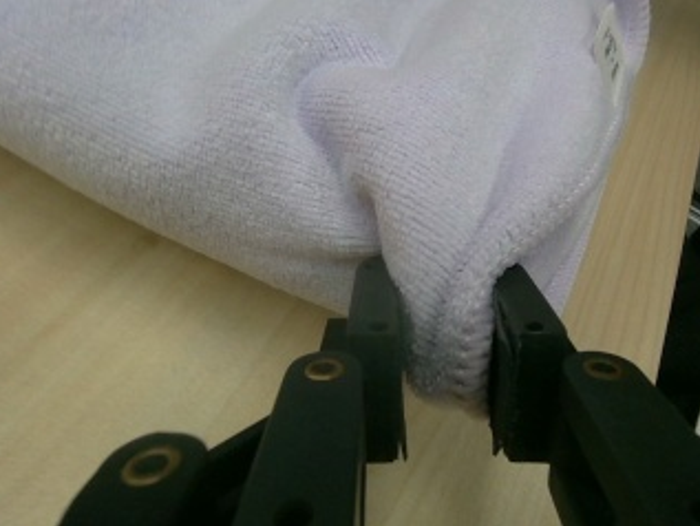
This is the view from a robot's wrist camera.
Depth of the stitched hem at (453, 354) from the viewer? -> 8.7 centimeters
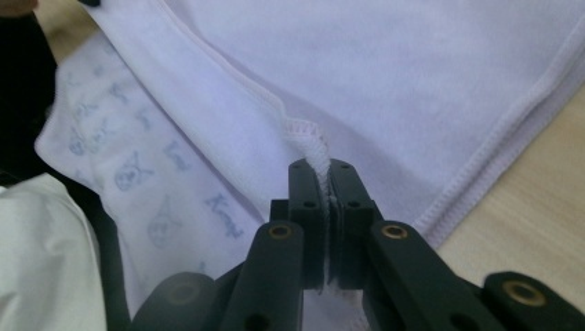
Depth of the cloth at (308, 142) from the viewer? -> 11.5 centimeters
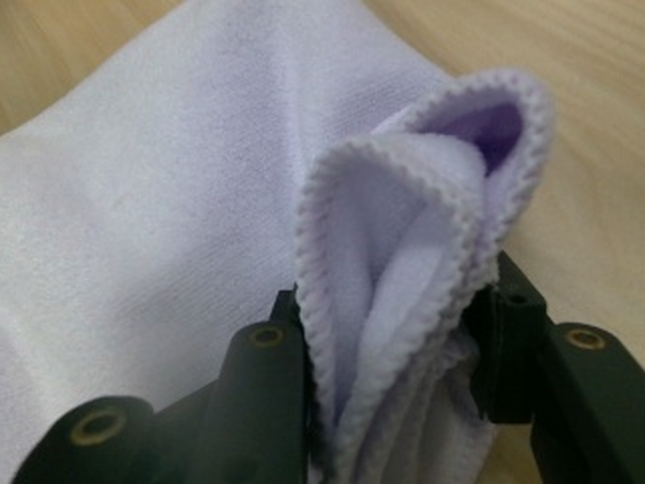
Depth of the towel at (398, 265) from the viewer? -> 8.1 centimeters
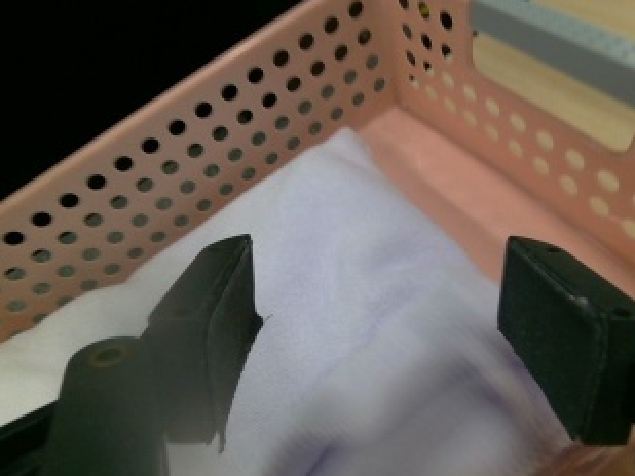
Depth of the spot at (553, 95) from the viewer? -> 23.3 centimeters
